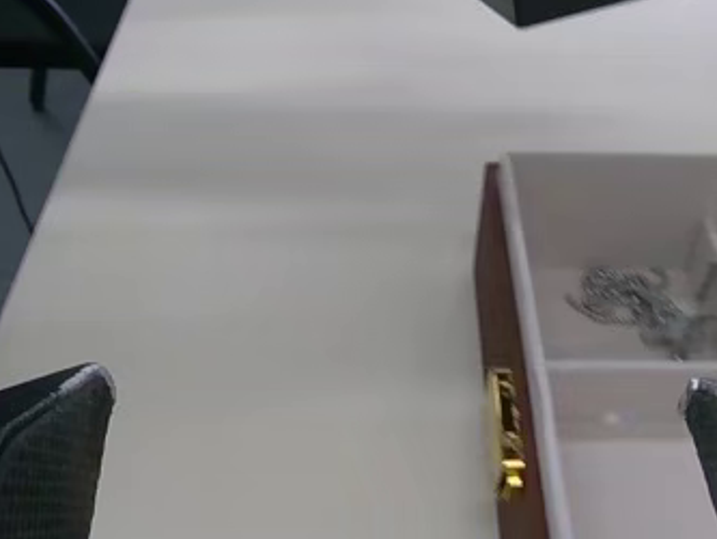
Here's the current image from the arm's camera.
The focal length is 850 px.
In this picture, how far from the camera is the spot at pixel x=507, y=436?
216 mm

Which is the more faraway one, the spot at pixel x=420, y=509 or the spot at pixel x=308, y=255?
the spot at pixel x=308, y=255

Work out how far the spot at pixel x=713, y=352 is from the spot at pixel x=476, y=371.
80 mm

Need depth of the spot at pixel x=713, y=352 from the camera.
287 mm

